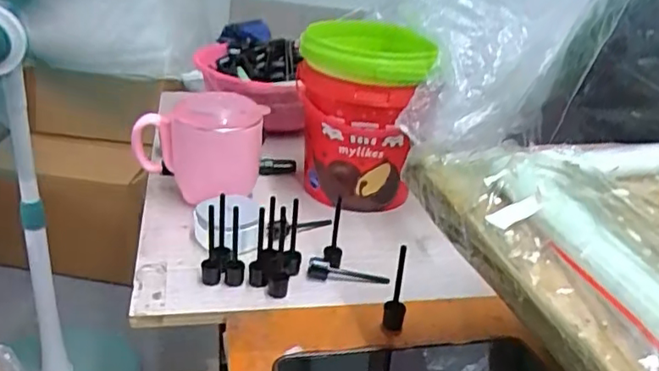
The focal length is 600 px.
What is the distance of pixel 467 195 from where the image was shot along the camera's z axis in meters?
0.305

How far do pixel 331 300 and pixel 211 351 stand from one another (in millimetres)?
1084

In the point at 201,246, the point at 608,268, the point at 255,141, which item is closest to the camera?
the point at 608,268

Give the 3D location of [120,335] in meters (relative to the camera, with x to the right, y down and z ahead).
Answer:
(-0.521, 0.375, 1.502)

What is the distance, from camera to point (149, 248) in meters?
0.494

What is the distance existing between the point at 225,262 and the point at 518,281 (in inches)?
9.99

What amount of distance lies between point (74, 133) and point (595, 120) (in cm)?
146.2

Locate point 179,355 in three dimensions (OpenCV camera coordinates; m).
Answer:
(-0.366, 0.413, 1.464)

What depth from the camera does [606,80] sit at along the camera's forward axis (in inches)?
16.62

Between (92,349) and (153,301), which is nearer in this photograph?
(153,301)

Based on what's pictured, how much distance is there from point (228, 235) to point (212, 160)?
5.15 inches

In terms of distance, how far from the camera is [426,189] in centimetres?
33.8

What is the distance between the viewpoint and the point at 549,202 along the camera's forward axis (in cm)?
27.6

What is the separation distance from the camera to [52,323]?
1.189 metres

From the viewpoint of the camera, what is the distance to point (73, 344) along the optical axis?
1.540m

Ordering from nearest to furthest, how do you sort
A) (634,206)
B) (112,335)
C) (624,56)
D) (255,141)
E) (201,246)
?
(634,206), (624,56), (201,246), (255,141), (112,335)

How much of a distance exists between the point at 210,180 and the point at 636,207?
17.44 inches

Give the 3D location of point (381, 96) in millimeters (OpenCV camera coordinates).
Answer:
(44, -75, 504)

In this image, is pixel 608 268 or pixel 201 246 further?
pixel 201 246

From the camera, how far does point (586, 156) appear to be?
1.060 feet

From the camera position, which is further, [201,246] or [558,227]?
[201,246]

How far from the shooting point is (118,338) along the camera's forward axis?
1.499 m

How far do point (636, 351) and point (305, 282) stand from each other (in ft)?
0.960
